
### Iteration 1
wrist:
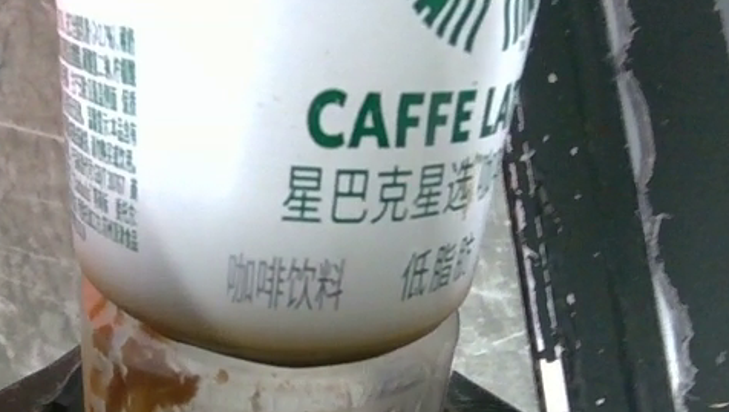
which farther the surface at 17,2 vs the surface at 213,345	surface at 17,2
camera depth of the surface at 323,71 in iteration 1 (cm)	6
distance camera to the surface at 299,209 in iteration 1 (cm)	7

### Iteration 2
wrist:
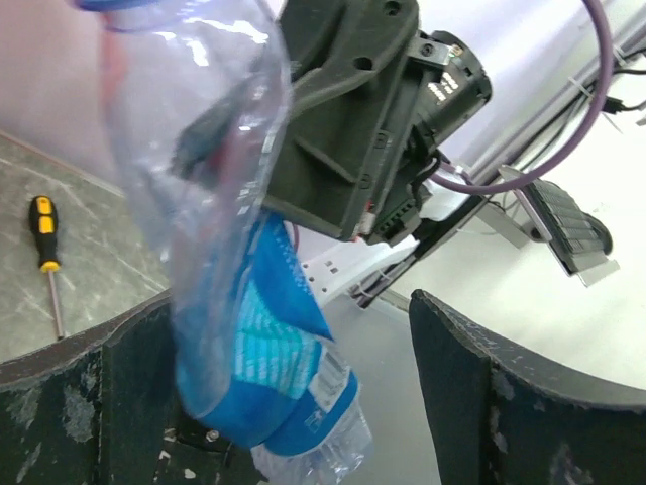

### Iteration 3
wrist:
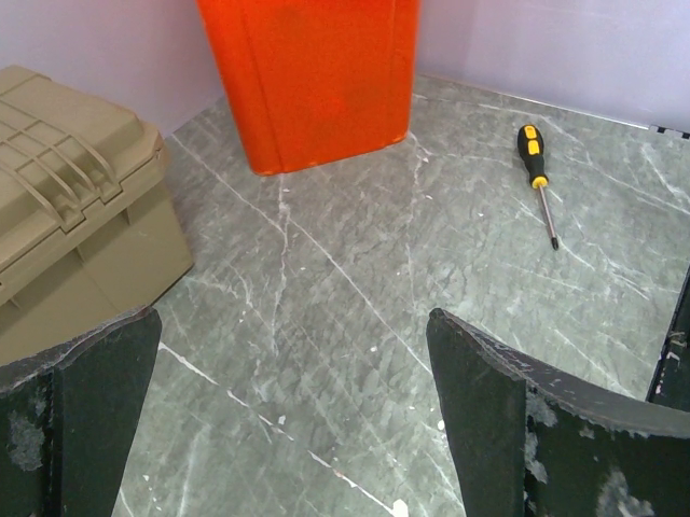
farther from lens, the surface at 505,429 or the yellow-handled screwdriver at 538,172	yellow-handled screwdriver at 538,172
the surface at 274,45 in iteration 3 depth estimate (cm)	50

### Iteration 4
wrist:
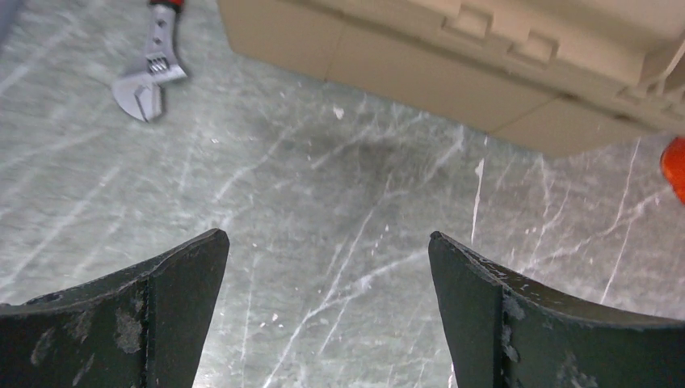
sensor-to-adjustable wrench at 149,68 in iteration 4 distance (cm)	34
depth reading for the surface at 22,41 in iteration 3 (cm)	52
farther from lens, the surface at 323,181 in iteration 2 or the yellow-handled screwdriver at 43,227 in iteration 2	yellow-handled screwdriver at 43,227 in iteration 2
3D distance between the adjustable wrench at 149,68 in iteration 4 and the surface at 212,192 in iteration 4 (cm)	13
